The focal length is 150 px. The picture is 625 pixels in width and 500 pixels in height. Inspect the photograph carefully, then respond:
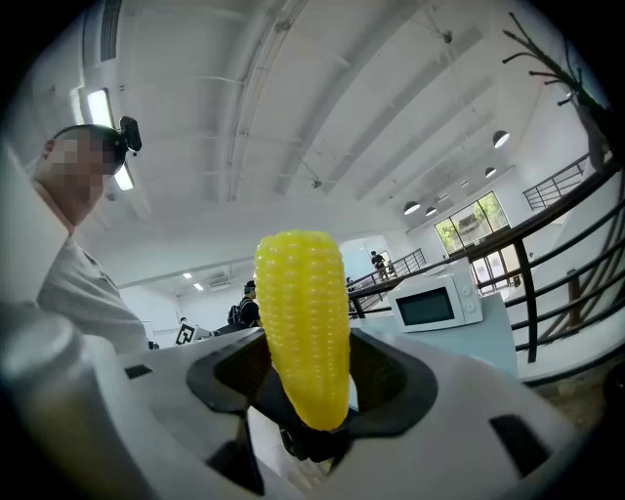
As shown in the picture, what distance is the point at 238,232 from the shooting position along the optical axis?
2731 millimetres

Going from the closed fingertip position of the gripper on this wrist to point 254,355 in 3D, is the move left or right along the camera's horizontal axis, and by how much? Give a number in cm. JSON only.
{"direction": "left", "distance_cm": 3.0}

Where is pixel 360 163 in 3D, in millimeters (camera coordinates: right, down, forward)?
(1306, -2435, 3498)

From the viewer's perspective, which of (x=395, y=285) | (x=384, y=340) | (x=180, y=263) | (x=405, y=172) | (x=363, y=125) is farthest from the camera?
(x=405, y=172)

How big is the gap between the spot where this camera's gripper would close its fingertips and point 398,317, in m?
0.83

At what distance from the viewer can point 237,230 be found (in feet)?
8.96

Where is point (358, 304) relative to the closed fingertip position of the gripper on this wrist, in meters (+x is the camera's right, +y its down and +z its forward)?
(0.501, 0.476, 1.372)

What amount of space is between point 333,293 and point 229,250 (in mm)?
2914

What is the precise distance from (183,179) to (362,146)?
3762mm

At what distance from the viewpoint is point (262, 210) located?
311.1 cm

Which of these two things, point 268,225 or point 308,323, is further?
point 268,225

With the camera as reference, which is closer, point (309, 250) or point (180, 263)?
point (309, 250)

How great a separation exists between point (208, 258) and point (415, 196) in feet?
24.53

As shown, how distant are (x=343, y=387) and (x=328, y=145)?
362.2 cm

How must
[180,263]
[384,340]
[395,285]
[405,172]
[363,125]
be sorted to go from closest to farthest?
1. [384,340]
2. [395,285]
3. [180,263]
4. [363,125]
5. [405,172]

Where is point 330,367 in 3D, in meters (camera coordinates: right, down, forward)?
(0.013, 0.079, 0.088)

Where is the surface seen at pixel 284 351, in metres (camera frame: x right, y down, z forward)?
(-0.018, 0.065, 0.088)

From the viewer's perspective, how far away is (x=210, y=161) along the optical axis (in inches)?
73.77

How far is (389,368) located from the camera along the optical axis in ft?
0.20

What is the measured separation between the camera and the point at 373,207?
5.33 meters

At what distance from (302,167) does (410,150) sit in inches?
126.41

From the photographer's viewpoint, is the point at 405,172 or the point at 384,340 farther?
the point at 405,172

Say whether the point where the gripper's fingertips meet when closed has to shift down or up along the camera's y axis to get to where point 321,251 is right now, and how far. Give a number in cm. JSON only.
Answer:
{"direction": "up", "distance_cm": 5.5}

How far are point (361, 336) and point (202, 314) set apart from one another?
6.92 m

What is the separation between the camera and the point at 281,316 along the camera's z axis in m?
0.09

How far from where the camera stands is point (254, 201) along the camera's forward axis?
3085 mm

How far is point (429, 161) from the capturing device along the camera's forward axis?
3.73 metres
